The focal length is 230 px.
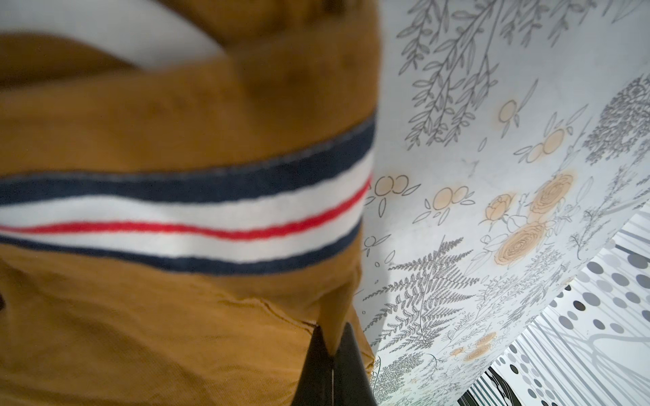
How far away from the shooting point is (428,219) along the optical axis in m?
0.122

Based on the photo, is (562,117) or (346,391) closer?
(346,391)

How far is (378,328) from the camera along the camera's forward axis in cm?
17.8

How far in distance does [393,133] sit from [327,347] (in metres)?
0.077

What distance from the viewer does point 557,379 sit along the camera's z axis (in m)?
0.317

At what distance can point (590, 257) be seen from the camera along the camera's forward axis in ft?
0.739

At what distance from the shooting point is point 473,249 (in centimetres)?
15.3

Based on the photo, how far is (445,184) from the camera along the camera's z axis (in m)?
0.112

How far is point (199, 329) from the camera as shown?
3.96 inches

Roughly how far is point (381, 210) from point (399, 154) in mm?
27

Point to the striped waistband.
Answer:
(183, 217)

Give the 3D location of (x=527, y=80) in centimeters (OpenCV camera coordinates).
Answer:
(8.2, -4.7, 9.3)

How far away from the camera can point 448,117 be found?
92 millimetres

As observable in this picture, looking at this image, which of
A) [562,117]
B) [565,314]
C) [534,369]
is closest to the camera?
[562,117]

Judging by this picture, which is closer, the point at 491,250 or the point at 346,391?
the point at 346,391

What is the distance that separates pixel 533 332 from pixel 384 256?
0.379 m

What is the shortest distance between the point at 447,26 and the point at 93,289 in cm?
14.0

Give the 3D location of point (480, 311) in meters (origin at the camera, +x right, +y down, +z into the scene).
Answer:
(0.148, 0.099, 0.221)
